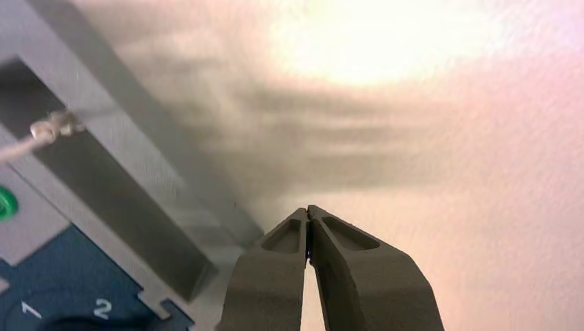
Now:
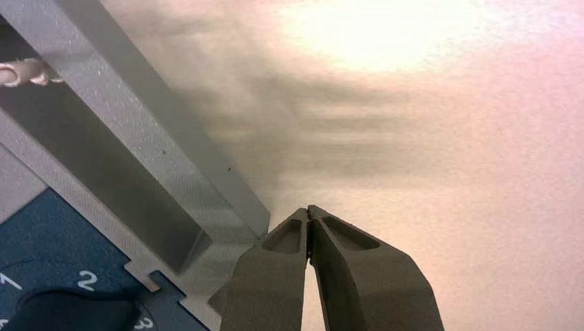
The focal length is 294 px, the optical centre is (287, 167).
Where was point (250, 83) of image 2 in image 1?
[247, 104]
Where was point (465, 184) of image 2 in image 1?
[462, 190]
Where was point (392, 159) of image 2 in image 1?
[389, 170]
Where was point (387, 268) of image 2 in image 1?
on the gripper
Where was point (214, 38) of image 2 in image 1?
[211, 65]
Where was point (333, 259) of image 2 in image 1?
on the gripper
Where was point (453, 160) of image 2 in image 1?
[449, 167]
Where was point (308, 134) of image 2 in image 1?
[305, 149]
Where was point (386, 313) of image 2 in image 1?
on the gripper
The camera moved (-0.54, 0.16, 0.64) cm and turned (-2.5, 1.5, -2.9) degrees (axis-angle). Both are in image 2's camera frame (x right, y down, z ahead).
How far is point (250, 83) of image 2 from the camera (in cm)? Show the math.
Match in image 1: (247, 104)
Lens distortion: small
Without the rotation = (247, 104) rotated by (2.5, -1.5, 2.9) degrees = (242, 88)
Parallax in x = 242 - 250 = -8 px, too small to triangulate
Depth by eye ≈ 17.0 cm
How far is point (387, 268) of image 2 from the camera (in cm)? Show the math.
Match in image 1: it moves with the camera, so can't triangulate
Depth by eye ≈ 7.7 cm
